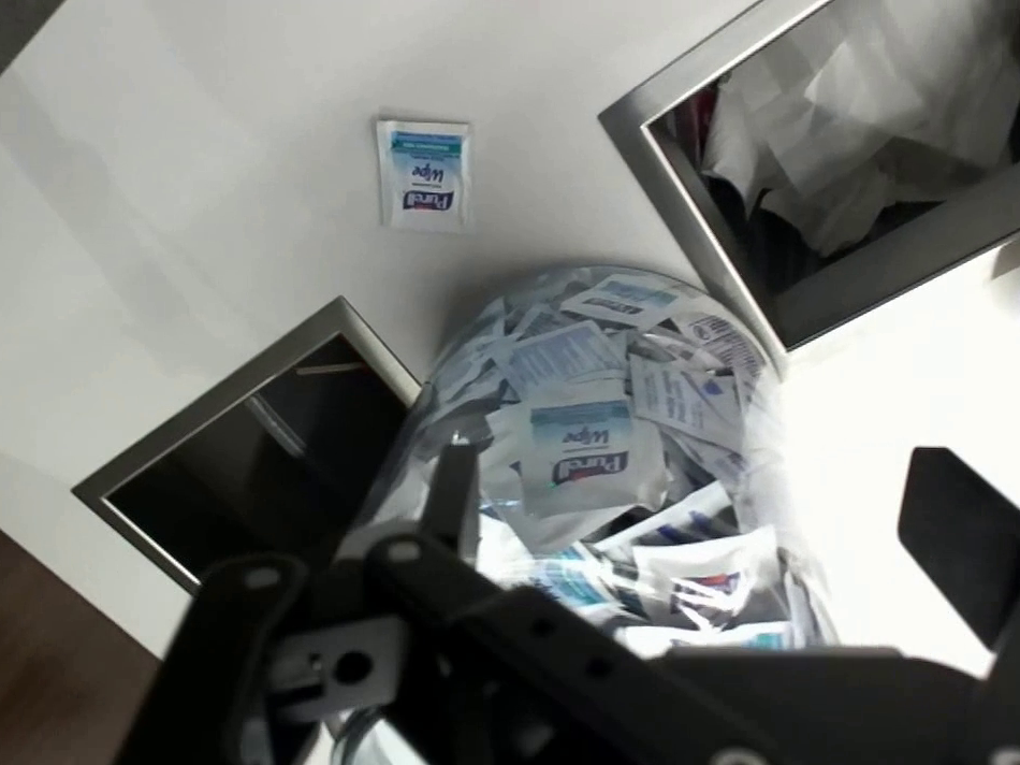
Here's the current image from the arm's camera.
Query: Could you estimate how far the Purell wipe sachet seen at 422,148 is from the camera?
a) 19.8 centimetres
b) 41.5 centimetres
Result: b
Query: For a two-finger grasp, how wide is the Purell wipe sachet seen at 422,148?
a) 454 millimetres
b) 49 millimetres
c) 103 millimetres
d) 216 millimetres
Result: b
